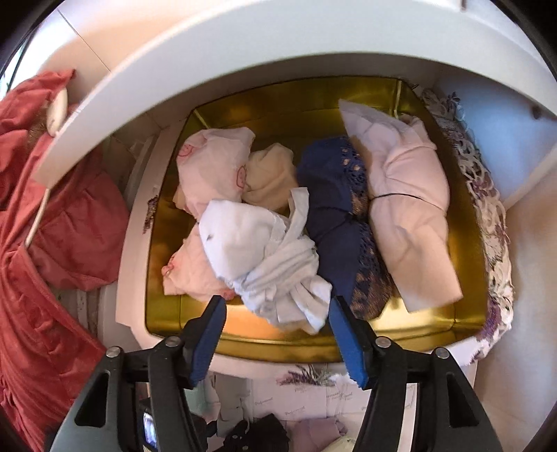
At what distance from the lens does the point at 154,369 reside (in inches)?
2.05

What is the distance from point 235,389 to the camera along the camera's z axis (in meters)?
0.237

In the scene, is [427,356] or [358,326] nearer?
[427,356]

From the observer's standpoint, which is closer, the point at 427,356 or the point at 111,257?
the point at 427,356

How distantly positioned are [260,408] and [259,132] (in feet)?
1.355

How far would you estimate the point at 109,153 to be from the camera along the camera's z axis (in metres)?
0.332

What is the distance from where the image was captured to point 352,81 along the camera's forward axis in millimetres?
228

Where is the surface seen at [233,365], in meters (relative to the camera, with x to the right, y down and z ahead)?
(-0.036, 0.106, 0.151)

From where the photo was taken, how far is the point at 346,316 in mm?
91

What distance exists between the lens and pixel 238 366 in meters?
0.149

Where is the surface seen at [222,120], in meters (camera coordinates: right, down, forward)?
(-0.088, -0.188, 0.297)

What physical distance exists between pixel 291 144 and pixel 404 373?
11.07 inches

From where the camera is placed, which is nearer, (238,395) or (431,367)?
(431,367)

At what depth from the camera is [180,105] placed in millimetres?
289

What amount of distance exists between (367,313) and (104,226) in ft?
1.261

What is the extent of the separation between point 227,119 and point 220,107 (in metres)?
0.026

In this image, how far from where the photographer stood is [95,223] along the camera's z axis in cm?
26.4
